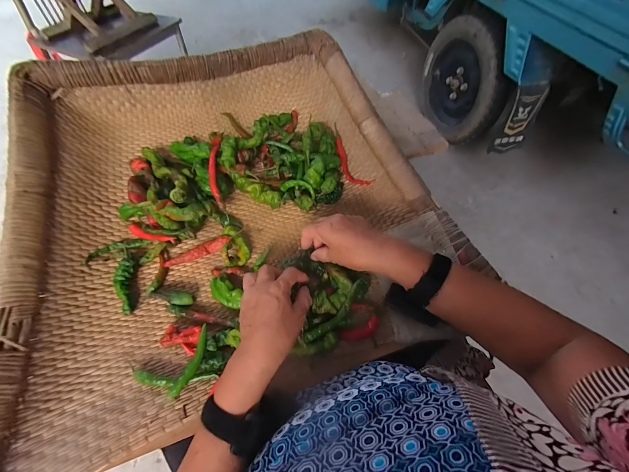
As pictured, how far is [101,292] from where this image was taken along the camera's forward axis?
420 millimetres

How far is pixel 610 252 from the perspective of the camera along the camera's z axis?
1.069 meters

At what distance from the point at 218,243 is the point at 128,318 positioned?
16.0cm

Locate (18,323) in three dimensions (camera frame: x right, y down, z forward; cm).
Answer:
(-35.0, 10.4, 34.2)

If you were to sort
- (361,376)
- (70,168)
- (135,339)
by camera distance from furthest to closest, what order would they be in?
(70,168) > (135,339) > (361,376)

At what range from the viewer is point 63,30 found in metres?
1.014

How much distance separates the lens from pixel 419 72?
1607 millimetres

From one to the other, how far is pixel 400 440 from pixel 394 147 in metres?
0.422

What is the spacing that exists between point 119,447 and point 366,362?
0.933 feet

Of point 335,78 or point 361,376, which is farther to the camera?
point 335,78

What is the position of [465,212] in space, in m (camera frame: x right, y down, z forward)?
(0.584, -0.092, 1.117)

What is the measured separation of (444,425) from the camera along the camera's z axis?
22.0 cm

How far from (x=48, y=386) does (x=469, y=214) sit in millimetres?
1217

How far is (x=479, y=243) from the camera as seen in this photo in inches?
41.73

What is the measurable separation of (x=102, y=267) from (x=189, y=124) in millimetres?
332

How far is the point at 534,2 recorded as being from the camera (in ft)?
2.603

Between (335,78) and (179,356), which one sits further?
(335,78)

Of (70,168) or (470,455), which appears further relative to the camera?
(70,168)

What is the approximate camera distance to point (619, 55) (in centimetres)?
64.9

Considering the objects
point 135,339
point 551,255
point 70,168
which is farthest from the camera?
point 551,255

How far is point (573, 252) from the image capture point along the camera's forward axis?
110.3 centimetres

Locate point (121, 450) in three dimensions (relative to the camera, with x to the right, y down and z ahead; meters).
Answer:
(-0.199, 0.221, 0.297)

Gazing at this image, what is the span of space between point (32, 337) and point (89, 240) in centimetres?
15.5
